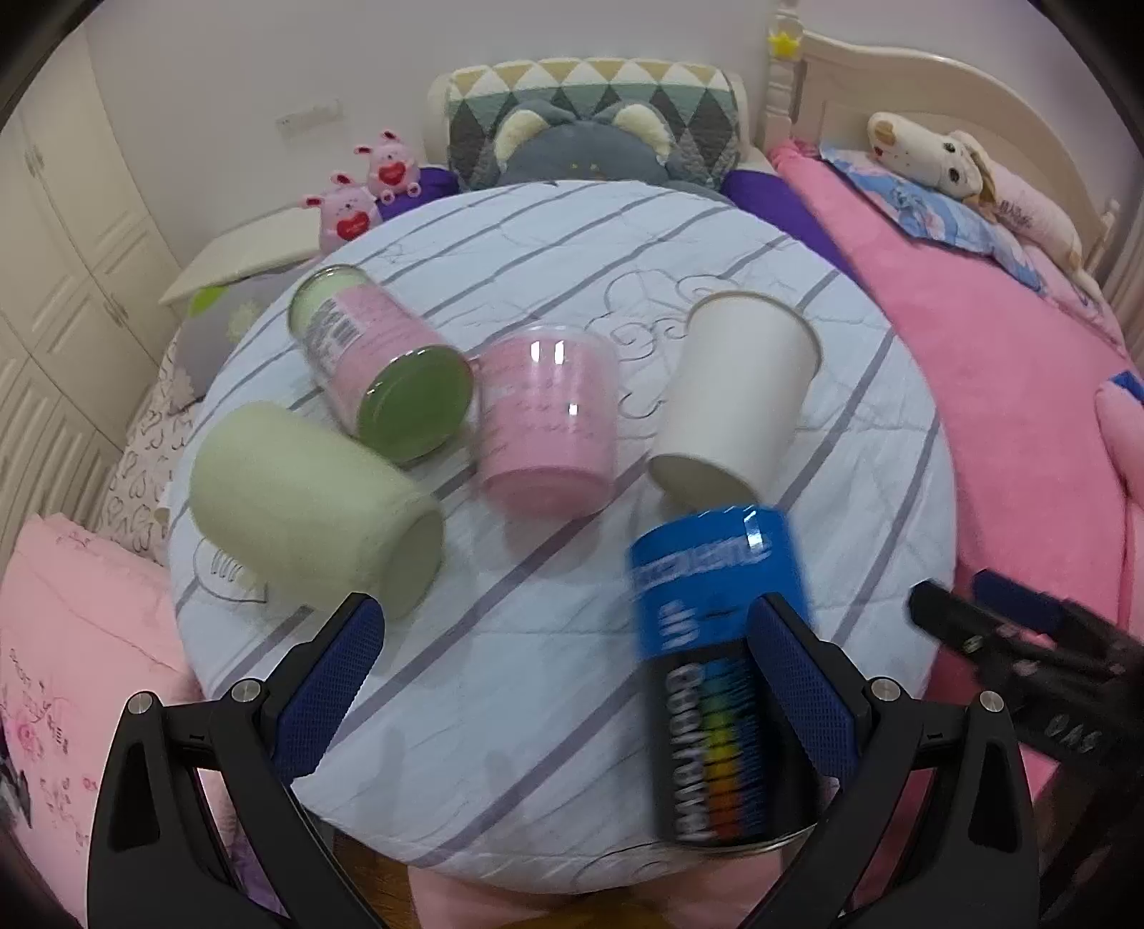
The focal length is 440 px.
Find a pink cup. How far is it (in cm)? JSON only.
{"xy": [550, 381], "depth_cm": 17.5}
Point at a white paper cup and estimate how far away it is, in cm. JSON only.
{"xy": [752, 356], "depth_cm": 16.8}
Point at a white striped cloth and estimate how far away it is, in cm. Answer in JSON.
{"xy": [486, 752], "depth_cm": 14.8}
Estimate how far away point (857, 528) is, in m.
0.18
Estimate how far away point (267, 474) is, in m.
0.14
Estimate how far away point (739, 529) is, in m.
0.13
